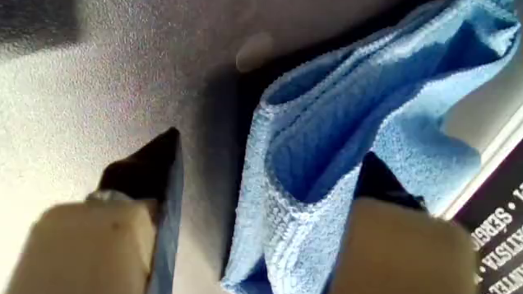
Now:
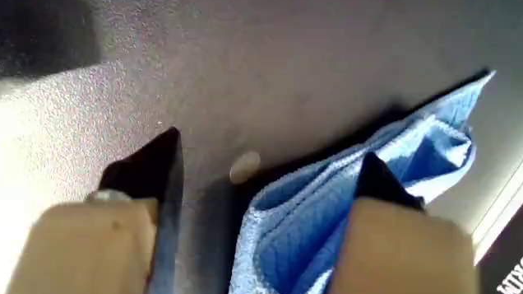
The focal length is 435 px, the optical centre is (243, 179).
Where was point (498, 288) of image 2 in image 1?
[515, 192]
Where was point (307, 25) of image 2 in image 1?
out of view
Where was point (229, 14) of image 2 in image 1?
out of view
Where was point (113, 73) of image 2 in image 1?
out of view
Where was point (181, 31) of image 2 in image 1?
out of view
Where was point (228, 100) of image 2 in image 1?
out of view
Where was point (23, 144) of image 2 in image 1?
out of view
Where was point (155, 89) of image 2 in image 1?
out of view
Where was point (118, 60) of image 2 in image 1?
out of view
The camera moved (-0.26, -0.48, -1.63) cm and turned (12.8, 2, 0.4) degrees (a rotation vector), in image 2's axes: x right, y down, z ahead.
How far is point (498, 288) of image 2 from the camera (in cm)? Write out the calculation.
In image 1: (515, 192)
Lens distortion: small
Corrected for the turn = (515, 192) rotated by (-12.8, -2, -0.4) degrees = (503, 288)
Disparity in x = 503 - 498 = 5 px, too small to triangulate
Depth by eye ≈ 65.9 cm
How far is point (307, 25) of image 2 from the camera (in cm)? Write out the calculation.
In image 1: out of view, so can't triangulate
Depth by eye ≈ 15.0 cm
